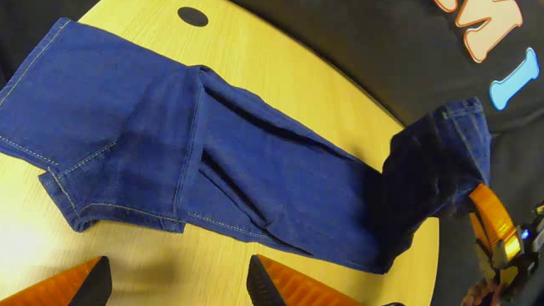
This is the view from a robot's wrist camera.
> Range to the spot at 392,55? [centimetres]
I'd say 54.4 centimetres.
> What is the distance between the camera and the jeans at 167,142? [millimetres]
I'd estimate 225 millimetres.
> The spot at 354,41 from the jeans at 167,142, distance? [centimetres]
It comes to 49.5 centimetres.
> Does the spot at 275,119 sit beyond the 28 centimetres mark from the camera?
Yes.
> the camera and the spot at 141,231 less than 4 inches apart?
No.
